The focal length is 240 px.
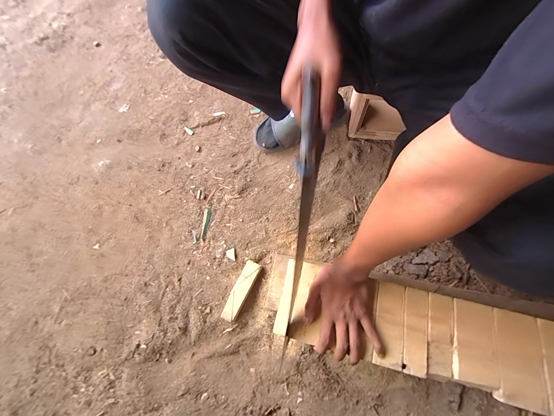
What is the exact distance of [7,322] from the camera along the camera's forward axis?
0.522 meters

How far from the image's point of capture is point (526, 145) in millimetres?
117

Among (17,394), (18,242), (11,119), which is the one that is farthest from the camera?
(11,119)

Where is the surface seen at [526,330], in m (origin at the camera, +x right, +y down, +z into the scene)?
(0.389, 0.190, 0.369)

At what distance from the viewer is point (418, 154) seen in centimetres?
17.6

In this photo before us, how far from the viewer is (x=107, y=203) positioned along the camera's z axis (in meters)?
0.623

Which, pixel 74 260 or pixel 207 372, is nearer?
pixel 207 372

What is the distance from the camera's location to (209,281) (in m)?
0.532

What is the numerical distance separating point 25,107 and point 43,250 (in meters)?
0.511

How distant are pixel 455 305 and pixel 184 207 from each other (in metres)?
0.594

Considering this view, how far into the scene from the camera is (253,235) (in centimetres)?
55.8

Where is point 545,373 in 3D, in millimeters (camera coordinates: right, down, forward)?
(393, 241, 346)

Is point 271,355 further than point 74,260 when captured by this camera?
No

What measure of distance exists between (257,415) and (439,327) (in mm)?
360

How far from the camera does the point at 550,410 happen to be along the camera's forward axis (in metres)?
0.328

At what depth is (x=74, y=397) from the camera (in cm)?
46.9

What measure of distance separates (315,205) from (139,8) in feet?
3.293

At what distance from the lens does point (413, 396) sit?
1.427 ft

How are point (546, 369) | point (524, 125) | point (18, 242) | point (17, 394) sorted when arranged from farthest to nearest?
point (18, 242) > point (17, 394) > point (546, 369) > point (524, 125)

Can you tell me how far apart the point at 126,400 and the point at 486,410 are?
2.168 ft

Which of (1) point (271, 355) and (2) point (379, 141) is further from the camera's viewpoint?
(2) point (379, 141)

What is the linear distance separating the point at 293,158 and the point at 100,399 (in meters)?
0.661

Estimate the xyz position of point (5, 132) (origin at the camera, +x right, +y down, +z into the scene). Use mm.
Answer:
(-816, -227, 712)
